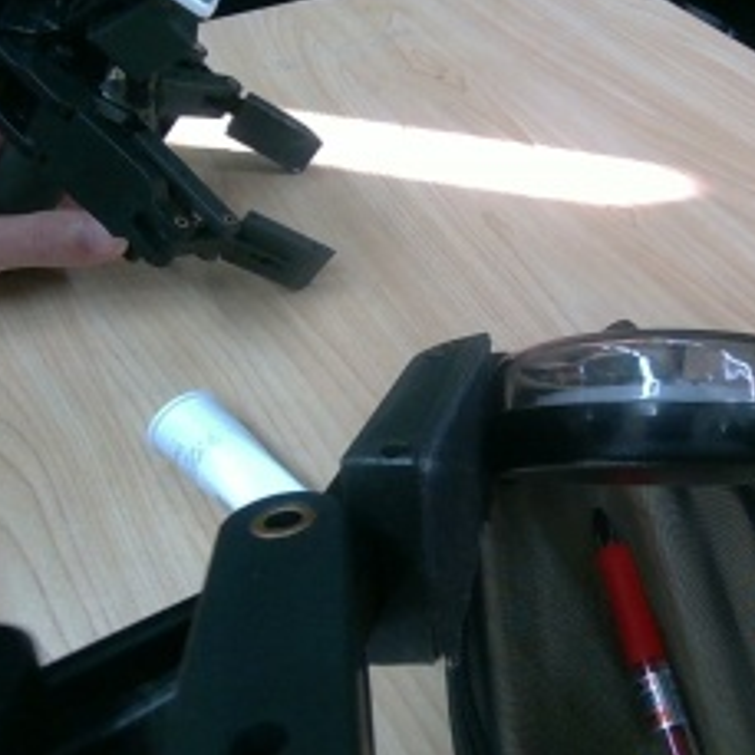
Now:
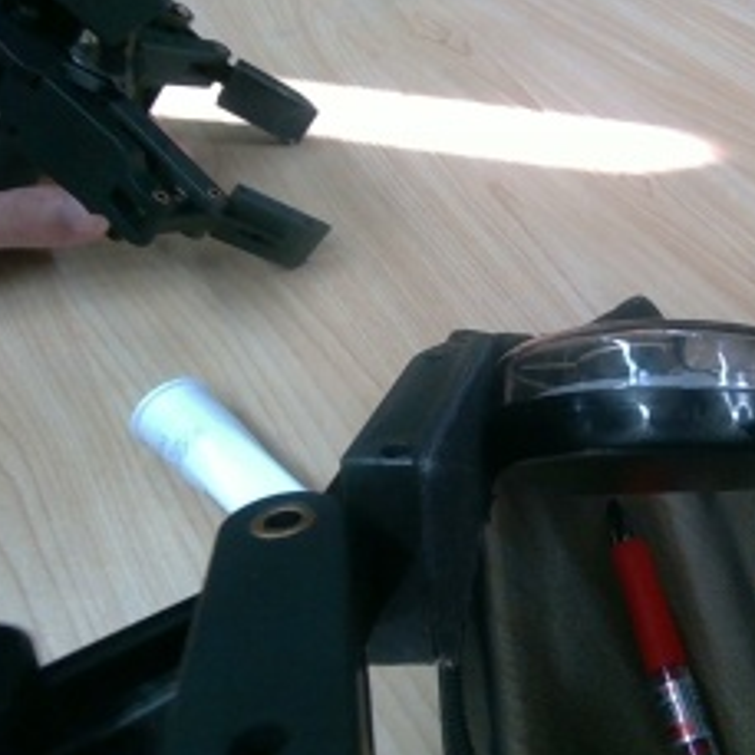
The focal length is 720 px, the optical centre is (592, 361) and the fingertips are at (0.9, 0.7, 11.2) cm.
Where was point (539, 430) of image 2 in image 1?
[538, 438]
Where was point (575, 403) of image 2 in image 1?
[573, 412]
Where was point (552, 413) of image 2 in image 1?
[551, 421]
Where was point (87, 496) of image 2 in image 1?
[102, 501]
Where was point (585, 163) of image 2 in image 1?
[574, 195]
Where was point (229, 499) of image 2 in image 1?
[237, 504]
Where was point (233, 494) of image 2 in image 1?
[243, 499]
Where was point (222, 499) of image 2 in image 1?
[233, 504]
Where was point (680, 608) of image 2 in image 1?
[660, 608]
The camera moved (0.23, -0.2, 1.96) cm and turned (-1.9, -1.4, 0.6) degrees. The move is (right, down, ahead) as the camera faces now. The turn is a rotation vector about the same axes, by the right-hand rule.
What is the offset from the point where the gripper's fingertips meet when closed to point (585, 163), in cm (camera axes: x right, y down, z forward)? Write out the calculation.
Same point in image 1: (574, 195)
Lens distortion: small
With the camera's turn undone = (574, 195) rotated by (1.9, 1.4, -0.6) degrees = (590, 170)
Shift in y = 170 - 163 = 7 px, too small to triangulate
Estimated depth ≈ 35.2 cm
Right of the camera = (x - centre x) · depth / focal length = (585 - 592) · 35.2 / 720 = -0.3 cm
Down from the camera = (y - centre y) · depth / focal length = (163 - 361) · 35.2 / 720 = -9.7 cm
From the fingertips = (right, down, depth) - fingertips = (-0.3, -9.7, 35.2) - (0.9, 0.7, 11.2) = (-1.2, -10.4, 24.0) cm
Between the fingers? no
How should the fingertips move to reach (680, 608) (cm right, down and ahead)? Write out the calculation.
Same point in image 1: (660, 608)
Lens distortion: small
With the camera's turn undone = (660, 608) rotated by (1.9, 1.4, -0.6) degrees = (679, 581)
Shift in y = 581 - 608 = -27 px
Pixels from centre = 581 - 361 = 220 px
Depth = (focal length · move down - pixels from centre · move ahead) / shift = (720 · (-0.2) - 220 · 1.96) / (-27) = (-144 - 431.2) / (-27) = -575.2 / (-27) = 21.3 cm
Right of the camera = (x - centre x) · depth / focal length = (680 - 592) · 21.3 / 720 = 2.6 cm
Down from the camera = (y - centre y) · depth / focal length = (608 - 361) · 21.3 / 720 = 7.3 cm
From the fingertips = (right, down, depth) - fingertips = (2.6, 7.3, 21.3) - (0.9, 0.7, 11.2) = (1.7, 6.6, 10.1) cm
Between the fingers? no
